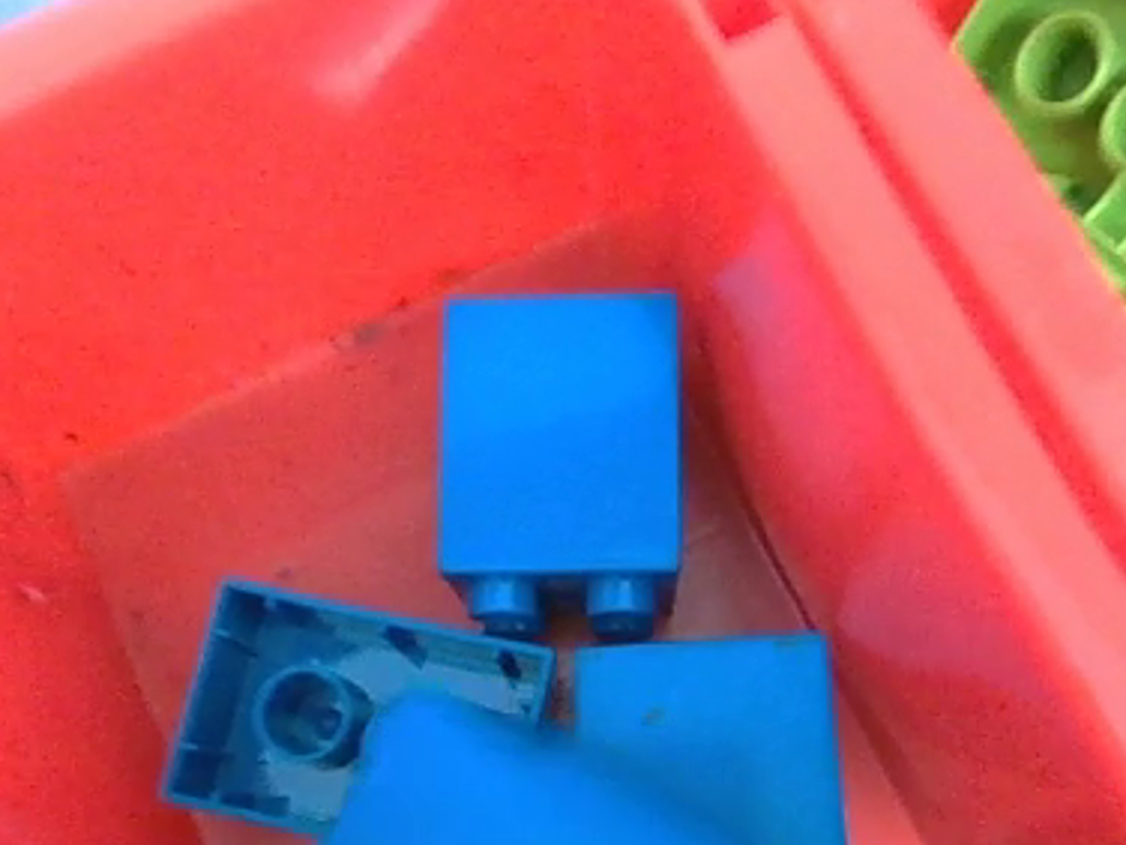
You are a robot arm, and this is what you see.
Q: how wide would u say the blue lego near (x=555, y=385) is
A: around 3.1 cm
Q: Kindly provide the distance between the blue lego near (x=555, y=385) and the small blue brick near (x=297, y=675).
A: around 5.2 cm
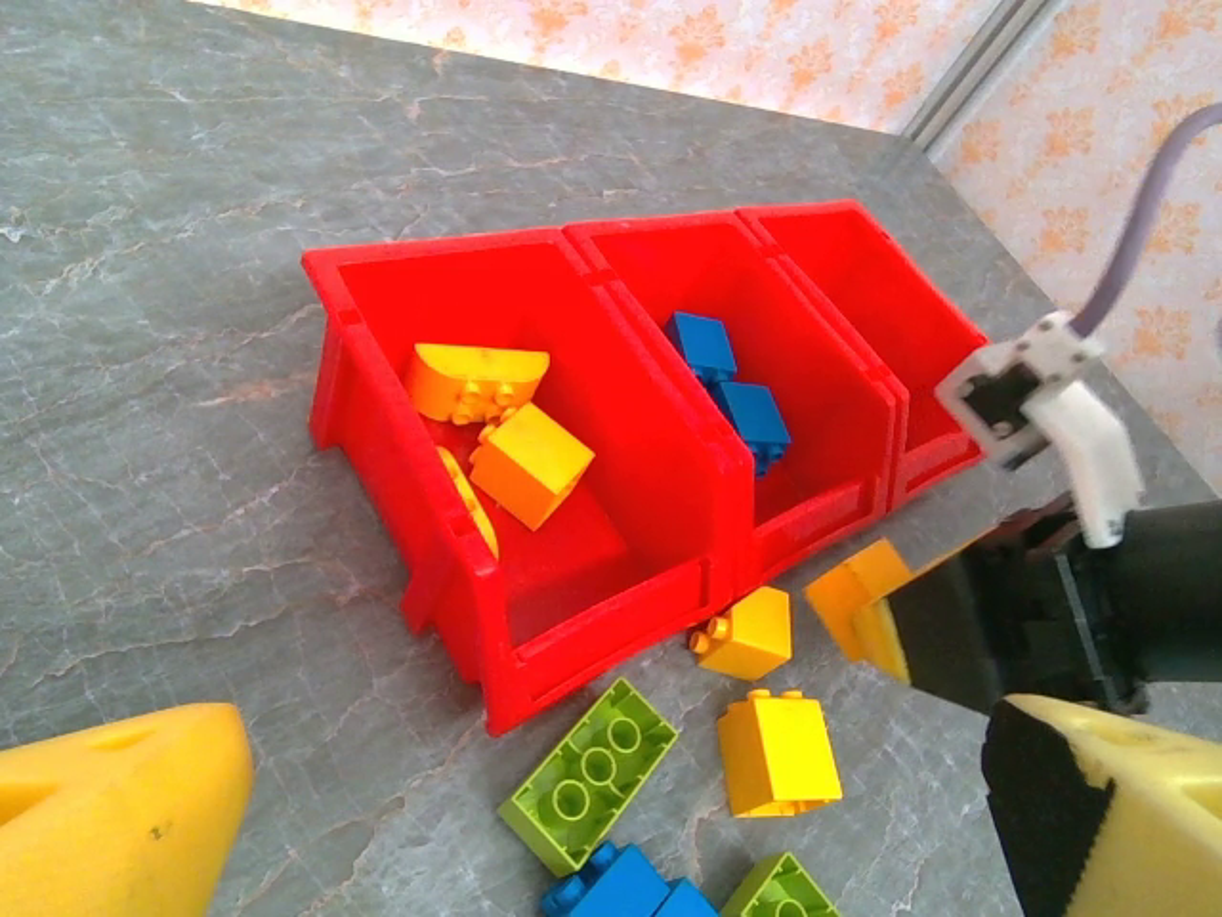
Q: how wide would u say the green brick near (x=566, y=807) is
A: around 3.1 cm
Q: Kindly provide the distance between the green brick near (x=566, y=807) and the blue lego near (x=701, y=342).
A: around 24.5 cm
